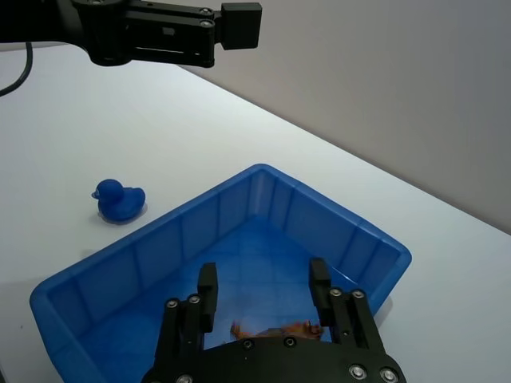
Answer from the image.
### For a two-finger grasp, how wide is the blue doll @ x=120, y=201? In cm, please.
I'd say 5.6 centimeters.

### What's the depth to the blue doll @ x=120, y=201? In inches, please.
Its depth is about 13.5 inches.

